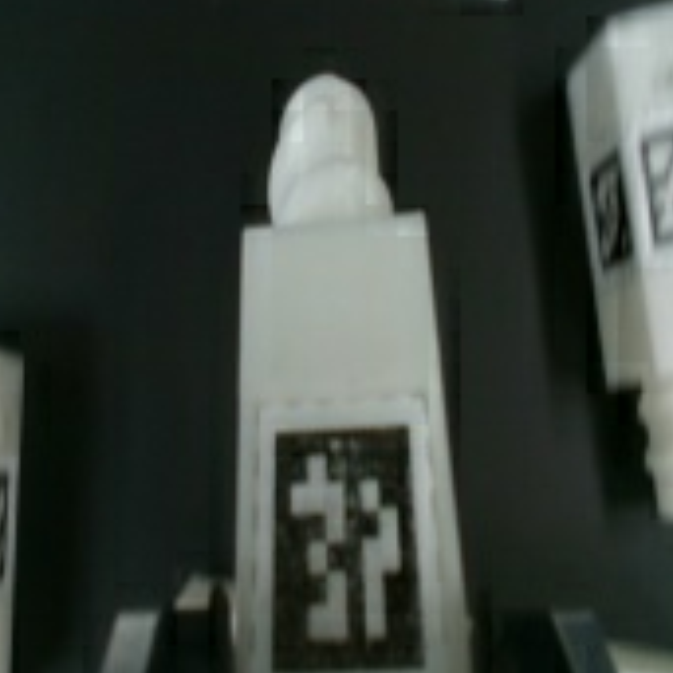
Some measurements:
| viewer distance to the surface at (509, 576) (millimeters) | 209 |
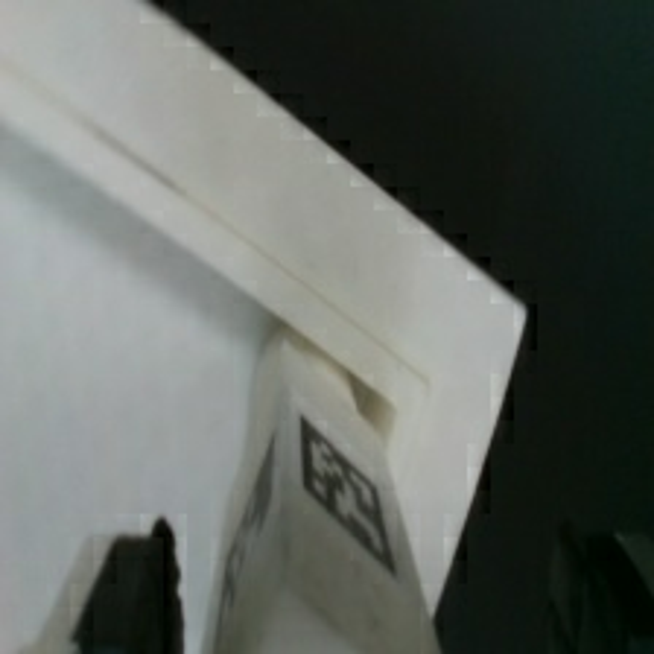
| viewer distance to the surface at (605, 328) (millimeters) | 158 |
